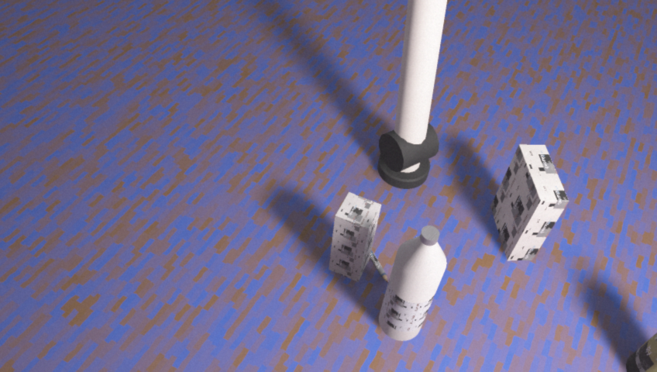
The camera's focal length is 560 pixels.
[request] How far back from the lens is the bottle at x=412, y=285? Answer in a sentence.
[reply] The camera sees the bottle at x=412, y=285 at a depth of 96.6cm.
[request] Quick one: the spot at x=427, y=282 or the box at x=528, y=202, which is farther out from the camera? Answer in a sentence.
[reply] For the box at x=528, y=202 versus the spot at x=427, y=282, the deeper object is the box at x=528, y=202.
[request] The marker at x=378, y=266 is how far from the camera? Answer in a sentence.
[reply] Along the camera's viewing axis, the marker at x=378, y=266 is 122.2cm out.
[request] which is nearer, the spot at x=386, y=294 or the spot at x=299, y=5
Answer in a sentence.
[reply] Of the spot at x=386, y=294 and the spot at x=299, y=5, the lower depth value goes to the spot at x=386, y=294.
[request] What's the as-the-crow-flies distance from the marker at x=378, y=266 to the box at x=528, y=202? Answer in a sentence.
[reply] The straight-line distance between the marker at x=378, y=266 and the box at x=528, y=202 is 34.1cm.
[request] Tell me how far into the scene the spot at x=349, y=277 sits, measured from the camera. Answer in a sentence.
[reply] The range from the camera to the spot at x=349, y=277 is 121.1cm.
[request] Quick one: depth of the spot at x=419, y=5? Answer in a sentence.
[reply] From where the picture was taken, the spot at x=419, y=5 is about 107.4cm away.
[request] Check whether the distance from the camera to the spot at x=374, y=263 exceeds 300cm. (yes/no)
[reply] no
